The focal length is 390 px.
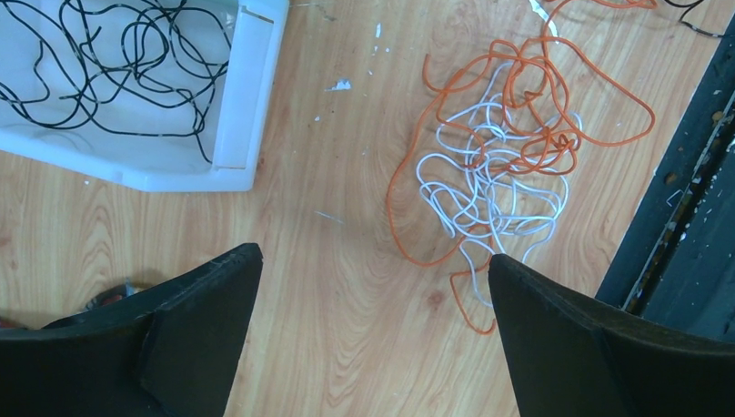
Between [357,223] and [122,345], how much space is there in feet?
0.740

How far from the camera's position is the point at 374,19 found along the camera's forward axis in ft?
0.835

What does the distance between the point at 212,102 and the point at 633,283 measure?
13.45 inches

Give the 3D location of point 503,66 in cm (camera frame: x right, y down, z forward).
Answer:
(9.0, -9.4, 25.6)

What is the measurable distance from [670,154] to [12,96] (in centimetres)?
43.6

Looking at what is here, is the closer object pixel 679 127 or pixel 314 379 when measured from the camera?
pixel 679 127

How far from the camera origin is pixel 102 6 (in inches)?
10.21

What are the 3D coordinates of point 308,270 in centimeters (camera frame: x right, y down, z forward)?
(-4.5, 4.8, 30.6)

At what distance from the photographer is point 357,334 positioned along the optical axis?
318 millimetres

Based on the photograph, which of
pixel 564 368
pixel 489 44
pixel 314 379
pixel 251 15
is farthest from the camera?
pixel 314 379

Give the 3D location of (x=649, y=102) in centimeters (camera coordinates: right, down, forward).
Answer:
(18.8, -7.1, 25.6)

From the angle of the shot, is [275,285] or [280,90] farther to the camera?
[275,285]

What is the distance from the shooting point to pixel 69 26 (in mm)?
263

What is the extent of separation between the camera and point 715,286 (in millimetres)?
284

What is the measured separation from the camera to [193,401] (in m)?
0.099

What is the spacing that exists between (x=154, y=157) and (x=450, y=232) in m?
0.200

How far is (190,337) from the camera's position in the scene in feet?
0.316

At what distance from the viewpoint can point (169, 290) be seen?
9.8 cm

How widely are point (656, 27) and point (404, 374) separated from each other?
307 millimetres

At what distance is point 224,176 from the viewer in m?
0.244

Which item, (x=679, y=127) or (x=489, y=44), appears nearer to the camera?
(x=489, y=44)

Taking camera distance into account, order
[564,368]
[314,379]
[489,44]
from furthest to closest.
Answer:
[314,379], [489,44], [564,368]

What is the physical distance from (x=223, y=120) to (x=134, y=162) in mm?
54
